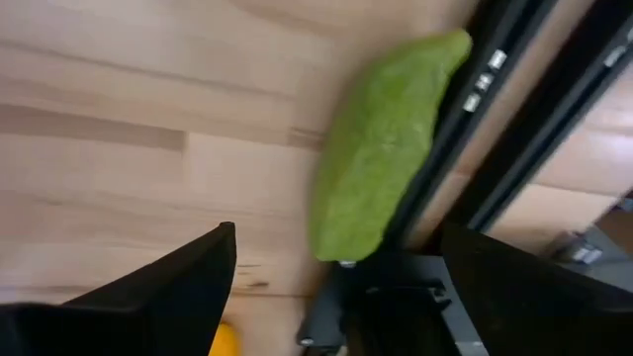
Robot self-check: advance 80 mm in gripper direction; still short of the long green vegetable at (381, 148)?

no

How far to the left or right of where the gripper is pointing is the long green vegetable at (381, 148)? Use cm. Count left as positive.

-1.9

